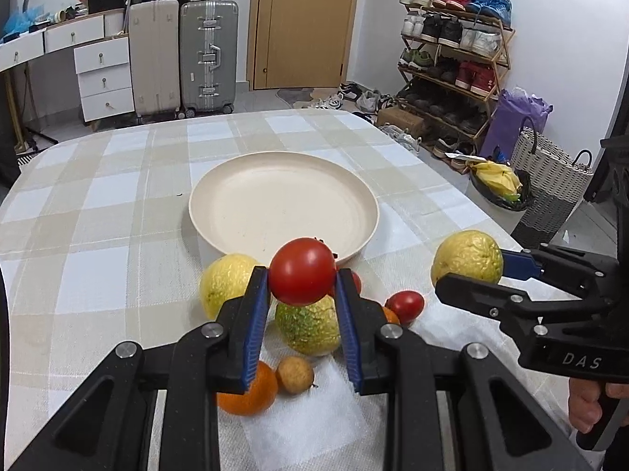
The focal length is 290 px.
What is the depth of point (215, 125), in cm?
50.5
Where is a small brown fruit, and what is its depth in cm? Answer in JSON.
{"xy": [295, 373], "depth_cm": 15.8}
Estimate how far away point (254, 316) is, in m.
0.088
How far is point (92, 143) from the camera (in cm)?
41.6
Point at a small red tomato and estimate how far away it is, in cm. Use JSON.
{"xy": [407, 303], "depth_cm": 20.5}
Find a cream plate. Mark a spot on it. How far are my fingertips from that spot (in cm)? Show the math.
Where the fingertips would meet: at (301, 275), depth ≈ 13.1 cm
Cream plate: at (256, 202), depth ≈ 32.4 cm
Forward = object depth − fingertip depth = 32.4 − 13.1 = 19.3 cm
Right of the fingertips ≈ -5.2 cm
Down from the fingertips ≈ -3.3 cm
Straight-line distance = √(forward² + right² + down²) = √(19.3² + (-5.2)² + (-3.3)²) = 20.3 cm
